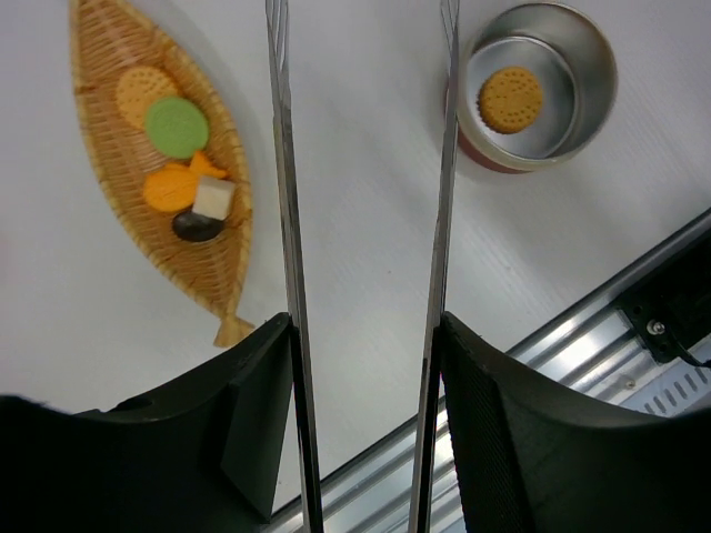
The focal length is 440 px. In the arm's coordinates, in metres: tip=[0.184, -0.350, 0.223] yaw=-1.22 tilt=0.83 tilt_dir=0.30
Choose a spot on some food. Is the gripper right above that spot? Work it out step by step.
Food: at (512, 94)
Going straight down, the gripper lands at: (352, 280)
Error right in the picture ≈ 0.124 m
Error up in the picture ≈ 0.145 m
Picture right, in the arm's axes = (cos(yaw), sin(yaw)) = (cos(-1.22), sin(-1.22)) = (0.344, -0.939)
Picture up, in the arm's axes = (-sin(yaw), cos(yaw)) = (0.939, 0.344)
Move = error right * picture right + error up * picture up = 0.124 * (0.344, -0.939) + 0.145 * (0.939, 0.344) = (0.179, -0.067) m
Goal = tip + move = (0.184, -0.350) + (0.179, -0.067) = (0.363, -0.417) m
Length of the move = sqrt(0.179^2 + (-0.067)^2) = 0.191 m
Lined up (within 0.02 m)? 0.191 >= 0.02, so no
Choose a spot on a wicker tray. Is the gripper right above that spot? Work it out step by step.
Wicker tray: at (114, 38)
Going straight down, the gripper lands at: (352, 280)
Error right in the picture ≈ -0.173 m
Error up in the picture ≈ 0.180 m
Picture right, in the arm's axes = (cos(yaw), sin(yaw)) = (cos(-1.22), sin(-1.22)) = (0.344, -0.939)
Picture up, in the arm's axes = (-sin(yaw), cos(yaw)) = (0.939, 0.344)
Move = error right * picture right + error up * picture up = -0.173 * (0.344, -0.939) + 0.180 * (0.939, 0.344) = (0.110, 0.224) m
Goal = tip + move = (0.184, -0.350) + (0.110, 0.224) = (0.294, -0.126) m
Length of the move = sqrt(0.110^2 + 0.224^2) = 0.250 m
Lined up (within 0.02 m)? 0.250 >= 0.02, so no
